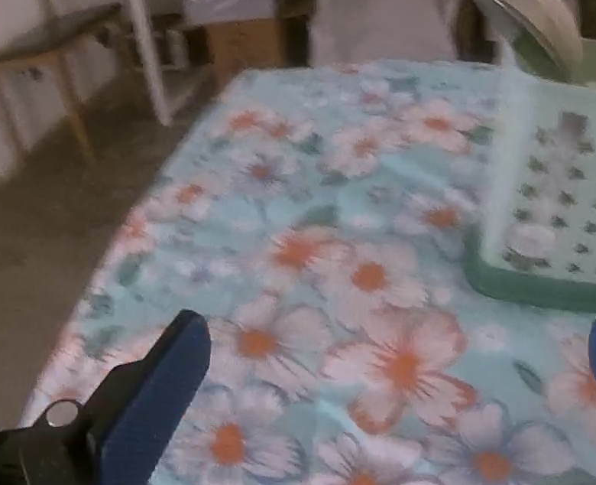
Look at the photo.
Between the spot at pixel (40, 213) and the spot at pixel (147, 284), the one that lies farther from the camera is the spot at pixel (40, 213).
The distance between the lens and the spot at pixel (564, 424) is 189 millimetres.
Checking the spot at pixel (300, 175) against the spot at pixel (300, 414), the one with less depth is the spot at pixel (300, 414).
The z-distance from the camera to the spot at pixel (57, 199) is 1288 millimetres.
Seen from the camera, the spot at pixel (78, 343) lies at a depth of 277 millimetres.
